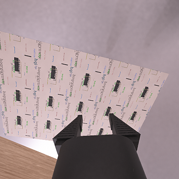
To be level with the sheet of paper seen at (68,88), the gripper must still advance 47 mm.
The side offset from the fingertips to the sheet of paper works out to 50 mm to the left.
Judging by the wrist camera, the tool tip reaches alignment with the sheet of paper by moving up.
